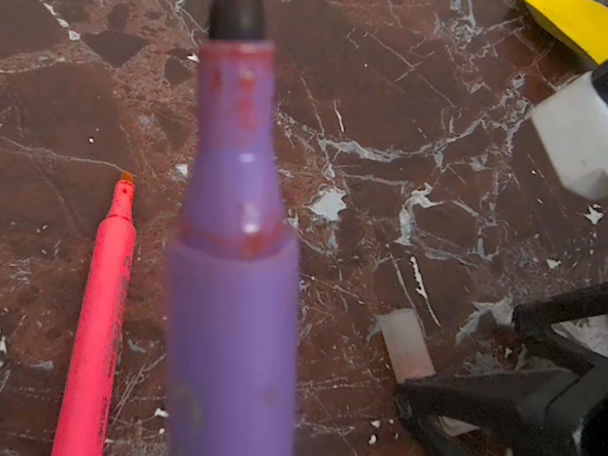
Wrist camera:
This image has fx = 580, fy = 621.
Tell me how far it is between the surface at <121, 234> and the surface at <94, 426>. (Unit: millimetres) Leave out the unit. 66
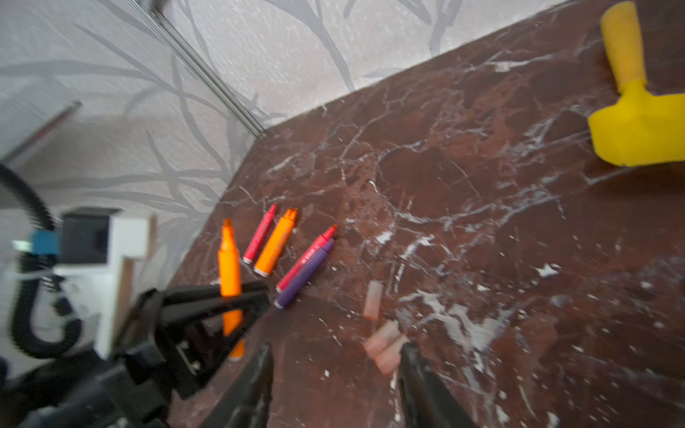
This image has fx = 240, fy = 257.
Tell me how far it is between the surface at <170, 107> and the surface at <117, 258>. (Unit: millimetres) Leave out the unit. 660
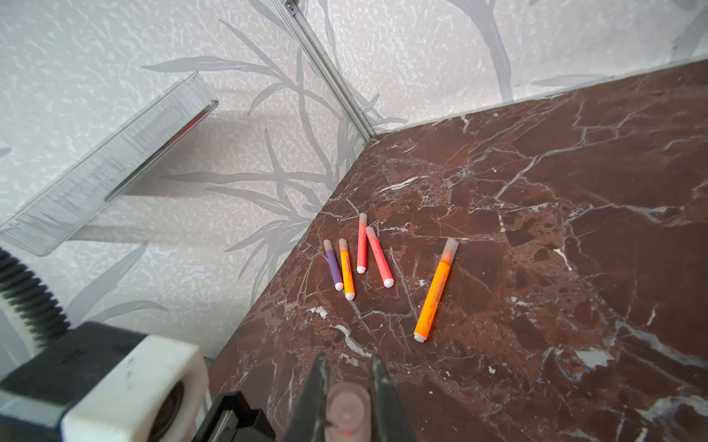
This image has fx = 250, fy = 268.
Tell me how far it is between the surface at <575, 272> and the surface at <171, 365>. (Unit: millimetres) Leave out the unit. 329
